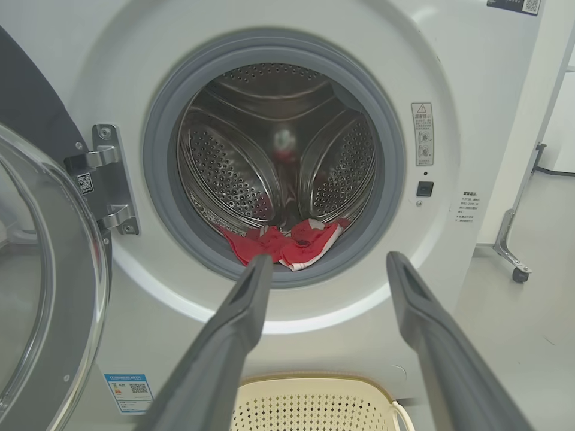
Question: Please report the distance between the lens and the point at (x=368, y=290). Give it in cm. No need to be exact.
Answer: 44

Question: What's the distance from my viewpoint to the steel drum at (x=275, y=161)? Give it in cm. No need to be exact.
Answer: 68

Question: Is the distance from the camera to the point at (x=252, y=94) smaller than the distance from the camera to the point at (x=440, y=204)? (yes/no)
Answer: no

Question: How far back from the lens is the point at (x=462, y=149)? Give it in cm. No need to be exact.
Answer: 33

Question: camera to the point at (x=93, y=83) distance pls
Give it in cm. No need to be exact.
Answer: 32

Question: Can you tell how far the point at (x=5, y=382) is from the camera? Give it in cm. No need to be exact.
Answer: 25

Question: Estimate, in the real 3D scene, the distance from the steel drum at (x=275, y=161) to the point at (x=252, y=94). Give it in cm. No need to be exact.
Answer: 15

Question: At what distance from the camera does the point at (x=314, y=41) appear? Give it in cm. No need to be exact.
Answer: 30

